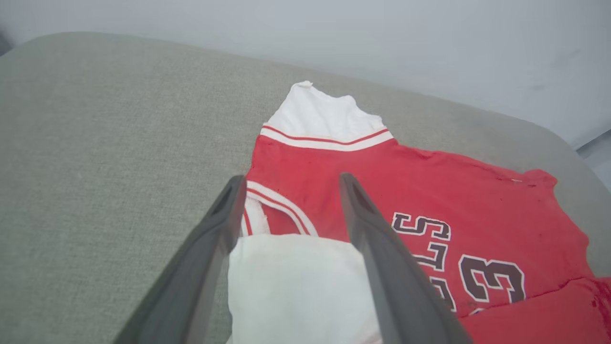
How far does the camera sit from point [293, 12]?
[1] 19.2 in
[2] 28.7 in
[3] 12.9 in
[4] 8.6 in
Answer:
1
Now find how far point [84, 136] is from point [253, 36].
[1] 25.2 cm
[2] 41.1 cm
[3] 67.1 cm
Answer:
2
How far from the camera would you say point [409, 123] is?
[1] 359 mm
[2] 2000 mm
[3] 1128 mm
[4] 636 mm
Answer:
1
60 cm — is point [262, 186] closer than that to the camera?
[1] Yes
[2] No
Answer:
1
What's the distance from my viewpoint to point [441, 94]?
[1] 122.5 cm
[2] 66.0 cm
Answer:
2
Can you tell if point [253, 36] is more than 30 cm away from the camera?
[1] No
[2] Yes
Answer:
2
